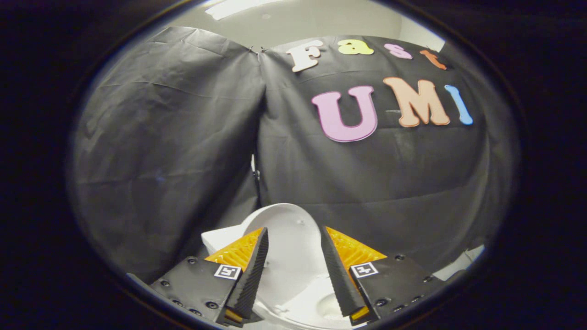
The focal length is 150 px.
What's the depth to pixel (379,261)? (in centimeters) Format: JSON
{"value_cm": 6.7}

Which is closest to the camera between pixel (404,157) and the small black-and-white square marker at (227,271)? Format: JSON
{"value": "small black-and-white square marker at (227,271)"}

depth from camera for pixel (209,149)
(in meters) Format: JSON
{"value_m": 0.534}

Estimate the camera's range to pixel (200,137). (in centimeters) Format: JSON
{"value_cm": 50.6}

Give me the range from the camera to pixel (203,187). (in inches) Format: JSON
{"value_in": 19.6}

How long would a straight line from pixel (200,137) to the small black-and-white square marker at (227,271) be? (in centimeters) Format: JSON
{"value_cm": 60.8}

